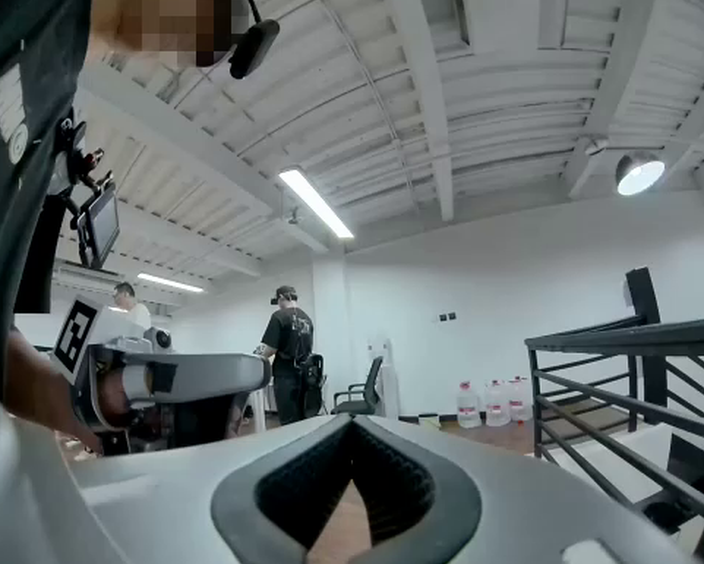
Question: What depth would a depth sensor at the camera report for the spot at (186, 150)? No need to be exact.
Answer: From where the picture was taken, the spot at (186, 150) is about 5 feet away.

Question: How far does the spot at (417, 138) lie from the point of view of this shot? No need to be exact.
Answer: The range from the camera to the spot at (417, 138) is 7 feet.

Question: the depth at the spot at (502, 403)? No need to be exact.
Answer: The spot at (502, 403) lies at roughly 6 feet from the camera.

